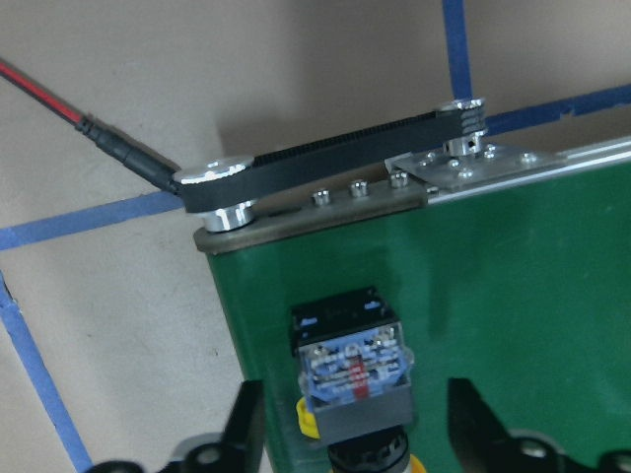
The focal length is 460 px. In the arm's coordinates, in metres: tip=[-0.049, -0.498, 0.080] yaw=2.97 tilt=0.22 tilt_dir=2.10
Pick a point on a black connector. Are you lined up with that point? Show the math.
Black connector: pixel (134, 158)
Where the gripper would land: (353, 402)
Gap right in the image ≈ -0.083 m
Gap up in the image ≈ 0.080 m
Image right, in the arm's axes = (cos(yaw), sin(yaw)) = (cos(2.97), sin(2.97)) = (-0.985, 0.171)
Image up, in the arm's axes = (-sin(yaw), cos(yaw)) = (-0.171, -0.985)
Move = gap right · image right + gap up · image up = -0.083 · (-0.985, 0.171) + 0.080 · (-0.171, -0.985) = (0.068, -0.093) m
Goal = tip + move = (-0.049, -0.498) + (0.068, -0.093) = (0.019, -0.591) m
Distance to move = √(0.068² + (-0.093)²) = 0.115 m
Lined up (within 0.02 m)? 0.115 ≥ 0.02, so no
